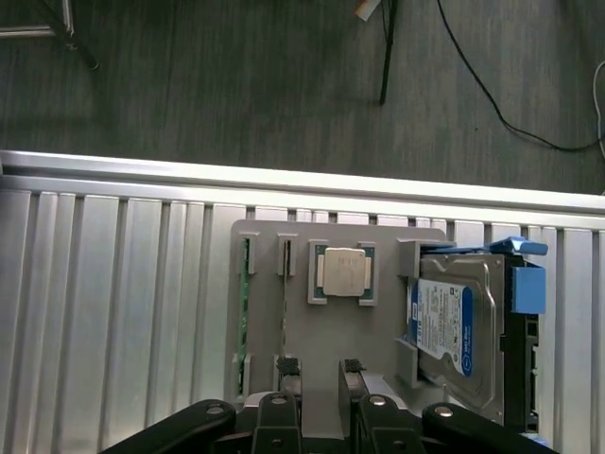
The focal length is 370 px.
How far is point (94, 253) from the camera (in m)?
0.341
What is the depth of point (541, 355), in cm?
37.2
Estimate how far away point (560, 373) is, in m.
0.374
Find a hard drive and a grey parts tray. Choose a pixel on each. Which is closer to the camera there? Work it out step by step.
Hard drive: pixel (475, 345), depth ≈ 23.4 cm
Grey parts tray: pixel (297, 317), depth ≈ 34.5 cm
Comparison: 23.4 < 34.5
Closer: hard drive
